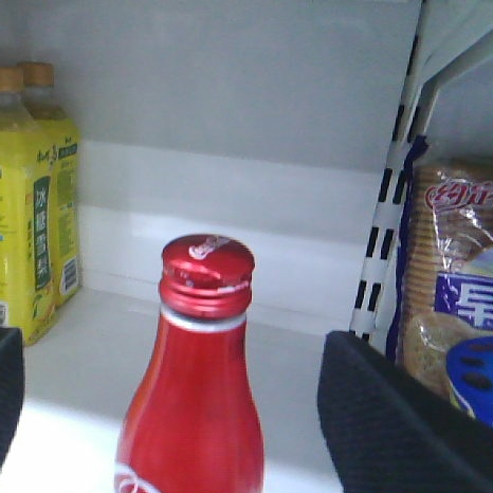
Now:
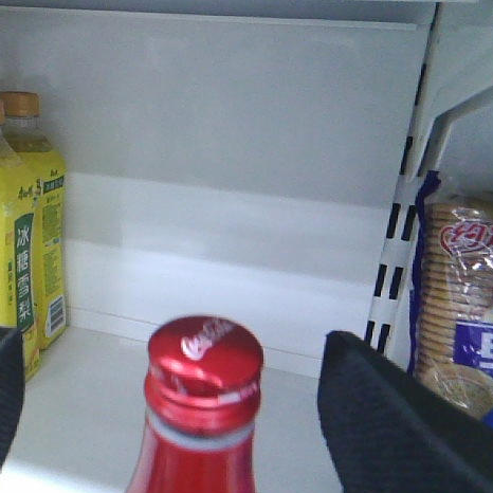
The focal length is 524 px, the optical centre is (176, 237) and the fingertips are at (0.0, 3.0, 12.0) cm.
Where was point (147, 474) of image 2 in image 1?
[161, 354]
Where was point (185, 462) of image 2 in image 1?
[191, 342]
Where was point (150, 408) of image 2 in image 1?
[163, 303]
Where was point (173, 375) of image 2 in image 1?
[182, 271]
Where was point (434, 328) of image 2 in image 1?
[418, 281]
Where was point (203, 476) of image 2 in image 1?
[206, 352]
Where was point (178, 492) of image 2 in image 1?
[185, 367]
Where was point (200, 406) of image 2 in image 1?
[203, 295]
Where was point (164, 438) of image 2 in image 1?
[174, 324]
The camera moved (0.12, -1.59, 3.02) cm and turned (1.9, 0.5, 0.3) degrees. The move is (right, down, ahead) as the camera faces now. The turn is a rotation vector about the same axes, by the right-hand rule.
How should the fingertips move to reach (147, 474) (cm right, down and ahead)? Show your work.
In image 1: (161, 354)
Lens distortion: small
Without the rotation = (161, 354) rotated by (-1.9, -0.5, -0.3) degrees = (157, 373)
Parallax in y = 373 − 474 = -101 px
Pixels from centre = 373 − 237 = 136 px
Depth = (focal length × move down − pixels from centre × move ahead) / parallax = (524 × (-1.59) − 136 × 3.02) / (-101) = (-833.16 − 410.72) / (-101) = -1243.88 / (-101) = 12.3 cm
Right of the camera = (x − centre x) × depth / focal length = (147 − 176) × 12.3 / 524 = -0.7 cm
Down from the camera = (y − centre y) × depth / focal length = (474 − 237) × 12.3 / 524 = 5.6 cm
Offset = (right, down, depth) − fingertips = (-0.7, 5.6, 12.3) − (0.0, 3.0, 12.0) = (-0.7, 2.6, 0.3) cm
Between the fingers? no
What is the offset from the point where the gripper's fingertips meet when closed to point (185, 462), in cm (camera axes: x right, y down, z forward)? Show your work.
In image 1: (191, 342)
Lens distortion: small
Without the rotation = (191, 342) rotated by (-1.9, -0.5, -0.3) degrees = (187, 360)
Parallax in y = 360 − 462 = -102 px
Pixels from centre = 360 − 237 = 123 px
Depth = (focal length × move down − pixels from centre × move ahead) / parallax = (524 × (-1.59) − 123 × 3.02) / (-102) = (-833.16 − 371.46) / (-102) = -1204.62 / (-102) = 11.8 cm
Right of the camera = (x − centre x) × depth / focal length = (185 − 176) × 11.8 / 524 = 0.2 cm
Down from the camera = (y − centre y) × depth / focal length = (462 − 237) × 11.8 / 524 = 5.1 cm
Offset = (right, down, depth) − fingertips = (0.2, 5.1, 11.8) − (0.0, 3.0, 12.0) = (0.2, 2.1, -0.2) cm
Between the fingers? no
